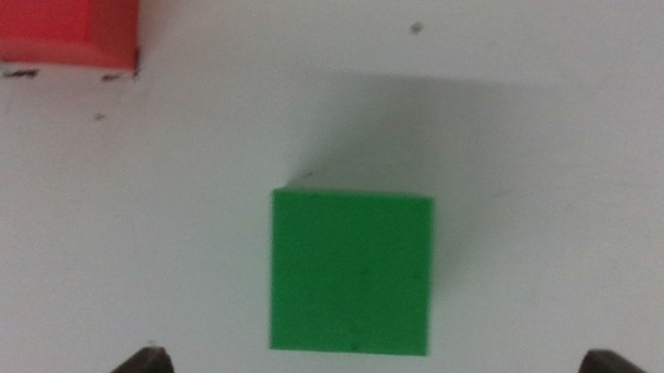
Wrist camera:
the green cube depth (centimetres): 19.1
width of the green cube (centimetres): 4.7
